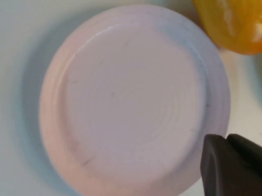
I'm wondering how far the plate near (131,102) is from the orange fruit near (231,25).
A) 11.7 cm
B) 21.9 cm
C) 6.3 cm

A

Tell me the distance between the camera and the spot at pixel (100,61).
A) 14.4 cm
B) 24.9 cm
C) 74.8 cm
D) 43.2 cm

B

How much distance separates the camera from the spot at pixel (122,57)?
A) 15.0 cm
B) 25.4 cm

B

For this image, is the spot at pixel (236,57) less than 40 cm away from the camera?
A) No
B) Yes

B

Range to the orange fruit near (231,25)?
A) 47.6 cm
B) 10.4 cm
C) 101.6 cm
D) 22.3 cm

D

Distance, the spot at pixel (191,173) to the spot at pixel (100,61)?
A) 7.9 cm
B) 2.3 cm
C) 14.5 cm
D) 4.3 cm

C

